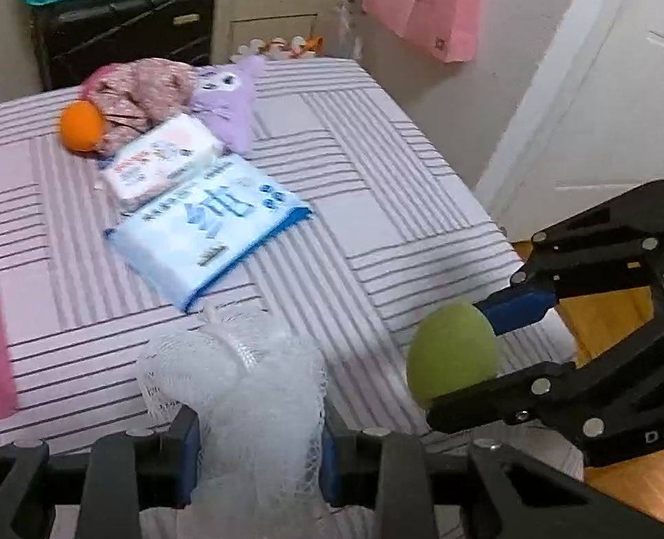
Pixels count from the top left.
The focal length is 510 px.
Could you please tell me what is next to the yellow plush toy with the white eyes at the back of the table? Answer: The plush toy with the white eyes is actually purple rather than yellow, and a bunched-up pinkish patterned fabric item is next to it.
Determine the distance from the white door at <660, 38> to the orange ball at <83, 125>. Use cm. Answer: roughly 115.5 cm
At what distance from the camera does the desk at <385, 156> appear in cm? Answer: Depth: 45.2 cm.
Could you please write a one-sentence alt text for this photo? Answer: Black robotic grippers hold a white mesh item and a green rounded object over a table with a striped cloth and various small items.
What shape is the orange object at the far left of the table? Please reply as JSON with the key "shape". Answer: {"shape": "round"}
